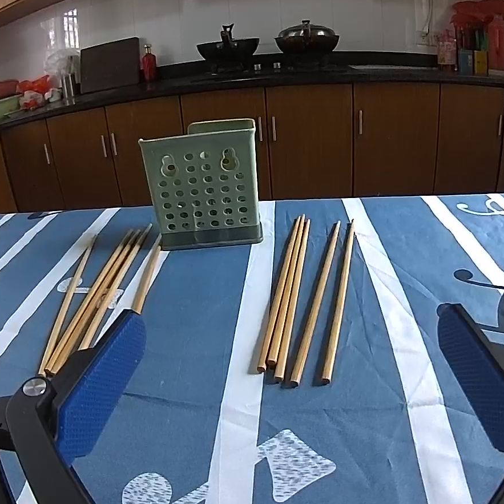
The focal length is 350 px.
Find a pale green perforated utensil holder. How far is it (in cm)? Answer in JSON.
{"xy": [202, 182], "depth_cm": 39.2}
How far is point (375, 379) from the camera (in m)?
0.237
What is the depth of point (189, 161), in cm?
37.7
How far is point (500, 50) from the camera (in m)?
1.514
